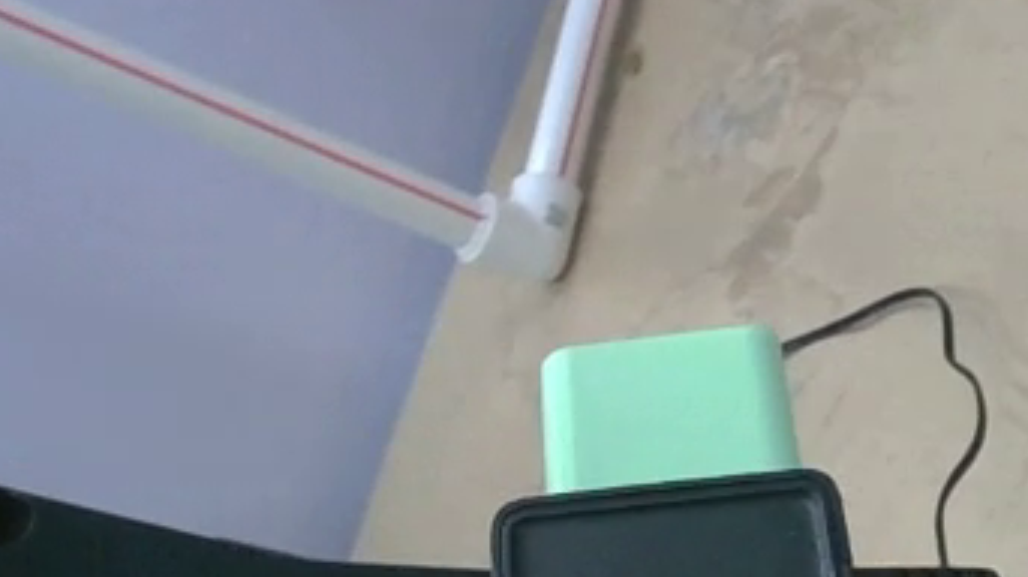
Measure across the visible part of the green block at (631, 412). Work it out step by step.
Physical span ~ 3.9 cm
Opposite edges: (545, 422), (787, 395)
Span in pixels = sqrt((787 - 545)**2 + (422 - 395)**2) = 244 px
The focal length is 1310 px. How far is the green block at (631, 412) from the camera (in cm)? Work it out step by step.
Depth = focal length * physical span / span in pixels = 1310 * 3.9 / 244 = 20.9 cm
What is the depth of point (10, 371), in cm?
64.3
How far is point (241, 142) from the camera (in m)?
0.530
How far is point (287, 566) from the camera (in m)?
0.179
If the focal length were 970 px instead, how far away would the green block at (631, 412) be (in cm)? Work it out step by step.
Depth = focal length * physical span / span in pixels = 970 * 3.9 / 244 = 15.5 cm
